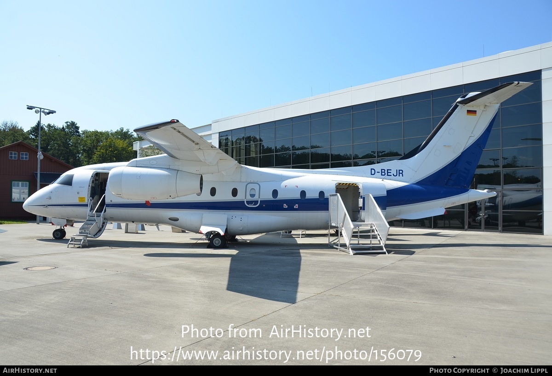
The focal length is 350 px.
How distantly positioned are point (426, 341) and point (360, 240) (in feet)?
41.3

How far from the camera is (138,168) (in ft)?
43.6

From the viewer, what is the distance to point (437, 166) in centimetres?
1529

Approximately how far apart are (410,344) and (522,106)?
21.9 meters

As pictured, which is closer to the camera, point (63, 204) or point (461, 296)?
point (461, 296)

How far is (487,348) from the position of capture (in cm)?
415

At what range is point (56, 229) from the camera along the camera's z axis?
55.1 ft

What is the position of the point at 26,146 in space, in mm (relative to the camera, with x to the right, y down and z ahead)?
(-25818, -4339, 35844)

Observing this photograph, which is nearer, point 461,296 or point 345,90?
point 461,296

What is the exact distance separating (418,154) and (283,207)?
6626 mm

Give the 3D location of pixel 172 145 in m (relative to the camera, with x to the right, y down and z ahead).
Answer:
(-3.73, -1.54, 12.44)

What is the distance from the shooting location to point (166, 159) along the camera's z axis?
14.0 metres

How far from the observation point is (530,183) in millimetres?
20219

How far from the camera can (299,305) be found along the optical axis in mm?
6012

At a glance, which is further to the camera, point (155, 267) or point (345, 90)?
point (345, 90)

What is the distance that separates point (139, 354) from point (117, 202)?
12.4m

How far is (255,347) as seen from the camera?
4227 mm

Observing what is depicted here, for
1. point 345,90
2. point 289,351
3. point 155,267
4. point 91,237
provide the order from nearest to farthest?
point 289,351 < point 155,267 < point 91,237 < point 345,90

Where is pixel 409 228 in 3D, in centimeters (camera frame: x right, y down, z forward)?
(974, 292, 2522)

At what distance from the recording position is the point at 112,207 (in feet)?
50.0

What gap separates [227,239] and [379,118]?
1535cm

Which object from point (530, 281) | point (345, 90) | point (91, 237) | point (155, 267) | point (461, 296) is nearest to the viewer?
point (461, 296)

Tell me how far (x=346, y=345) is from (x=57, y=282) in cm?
664
